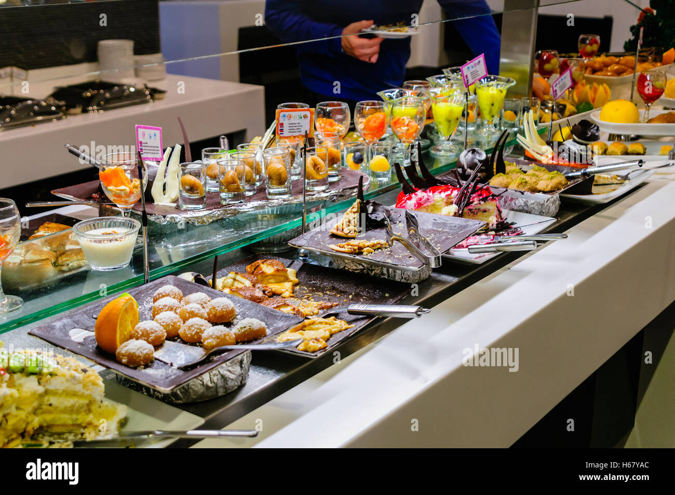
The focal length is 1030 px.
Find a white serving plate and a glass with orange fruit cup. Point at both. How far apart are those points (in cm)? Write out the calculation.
White serving plate: at (510, 216), depth ≈ 184.2 cm
Glass with orange fruit cup: at (370, 121), depth ≈ 200.7 cm
Difference across the image ≈ 31.1 cm
Depth difference = 200.7 - 184.2 = 16.5 cm
Straight-line distance = sqrt(difference across the image^2 + depth difference^2) = sqrt(31.1^2 + 16.5^2) = 35.2 cm
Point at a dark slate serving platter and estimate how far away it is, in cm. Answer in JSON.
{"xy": [156, 369], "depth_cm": 134.7}
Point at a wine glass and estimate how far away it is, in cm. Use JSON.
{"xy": [447, 119], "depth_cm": 211.4}
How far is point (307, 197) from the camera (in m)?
1.733
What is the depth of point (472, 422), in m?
1.498
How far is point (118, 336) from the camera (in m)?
1.357
